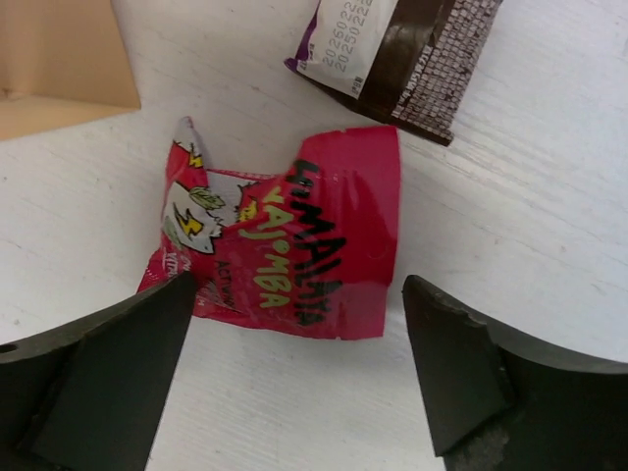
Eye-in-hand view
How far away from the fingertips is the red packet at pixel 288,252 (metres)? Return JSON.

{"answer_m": 0.026}

